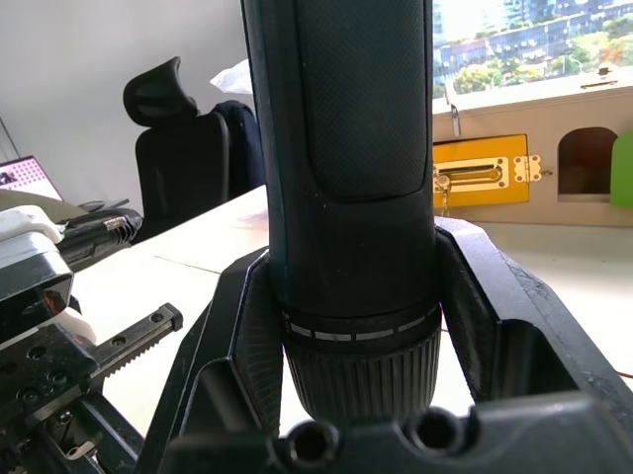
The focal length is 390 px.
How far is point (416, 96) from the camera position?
0.068 meters

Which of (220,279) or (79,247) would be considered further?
(79,247)

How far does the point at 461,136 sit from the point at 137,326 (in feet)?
1.046

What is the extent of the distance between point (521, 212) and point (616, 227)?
79 mm

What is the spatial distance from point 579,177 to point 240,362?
37.8cm

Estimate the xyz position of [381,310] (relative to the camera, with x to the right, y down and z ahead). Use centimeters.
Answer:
(1.3, 1.5, 7.6)

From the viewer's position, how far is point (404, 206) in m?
0.072

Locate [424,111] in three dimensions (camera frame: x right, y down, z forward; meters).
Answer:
(0.019, -0.022, 0.070)

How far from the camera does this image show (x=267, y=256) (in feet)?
0.295

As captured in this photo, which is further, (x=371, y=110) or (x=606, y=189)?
(x=606, y=189)

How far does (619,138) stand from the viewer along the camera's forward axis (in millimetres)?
310

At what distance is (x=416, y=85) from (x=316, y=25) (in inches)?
0.78

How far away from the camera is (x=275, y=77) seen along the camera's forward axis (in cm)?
6.6

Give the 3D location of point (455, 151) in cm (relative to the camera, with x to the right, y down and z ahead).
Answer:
(13.4, -8.0, 37.5)

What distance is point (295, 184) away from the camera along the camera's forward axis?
70 mm

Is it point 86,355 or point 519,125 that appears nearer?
point 86,355

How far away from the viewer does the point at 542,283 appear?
6.5cm

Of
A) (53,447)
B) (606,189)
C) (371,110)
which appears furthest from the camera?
(606,189)

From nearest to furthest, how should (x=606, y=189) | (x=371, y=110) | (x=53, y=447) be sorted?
(x=371, y=110) → (x=53, y=447) → (x=606, y=189)

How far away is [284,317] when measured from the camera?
8.3cm

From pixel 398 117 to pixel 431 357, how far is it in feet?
0.172

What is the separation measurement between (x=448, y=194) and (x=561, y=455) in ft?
1.227

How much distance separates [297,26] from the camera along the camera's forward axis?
6.2cm
